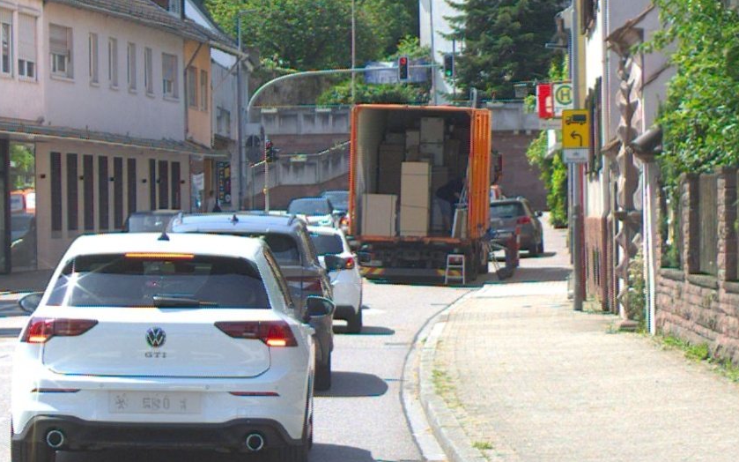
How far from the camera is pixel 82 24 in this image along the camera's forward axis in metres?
77.4

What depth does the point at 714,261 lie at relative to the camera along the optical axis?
3201 cm

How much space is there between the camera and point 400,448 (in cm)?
2024

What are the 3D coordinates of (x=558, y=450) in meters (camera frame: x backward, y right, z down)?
(-19.16, 1.19, 1.38)

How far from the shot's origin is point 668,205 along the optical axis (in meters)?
39.2

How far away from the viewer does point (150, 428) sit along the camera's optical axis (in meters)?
16.9

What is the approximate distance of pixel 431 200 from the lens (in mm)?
66572

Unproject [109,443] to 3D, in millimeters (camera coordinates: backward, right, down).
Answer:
(-16970, -1465, 1190)

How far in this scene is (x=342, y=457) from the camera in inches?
774

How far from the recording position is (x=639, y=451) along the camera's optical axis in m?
18.8

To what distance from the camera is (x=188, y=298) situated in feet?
55.8
